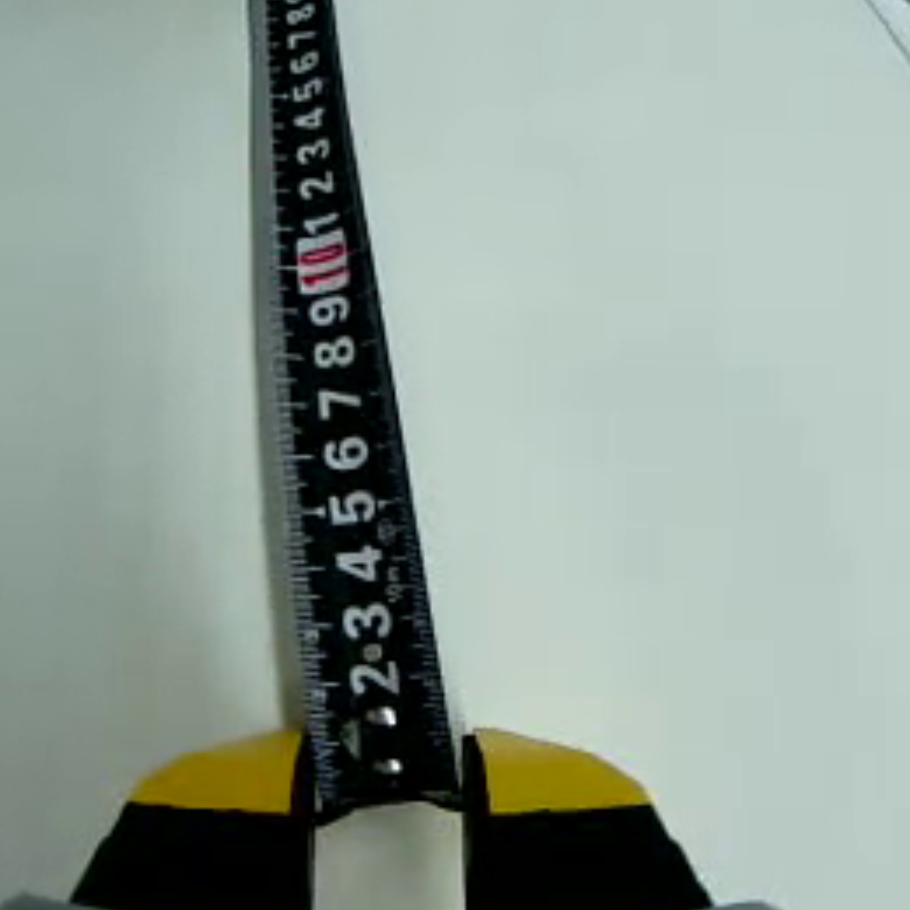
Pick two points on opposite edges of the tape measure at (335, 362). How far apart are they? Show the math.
Actual span ≈ 2.4 cm
Edges: (267, 373), (388, 355)
Span in pixels = √((388 − 267)² + (373 − 355)²) = 122 px
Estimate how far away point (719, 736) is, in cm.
13.7
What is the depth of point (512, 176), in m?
0.178
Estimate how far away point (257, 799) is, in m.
0.082
